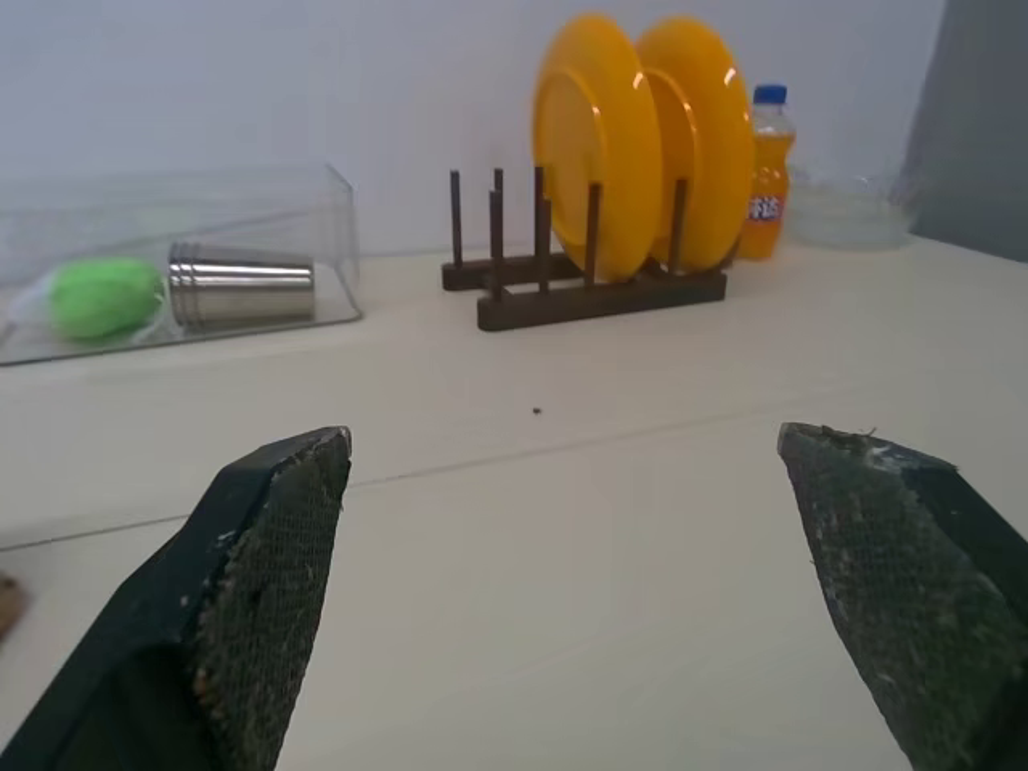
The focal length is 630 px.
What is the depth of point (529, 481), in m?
0.283
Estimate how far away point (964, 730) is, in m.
0.062
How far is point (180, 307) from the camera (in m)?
0.418
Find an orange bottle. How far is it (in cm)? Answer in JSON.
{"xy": [773, 129], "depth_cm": 56.2}
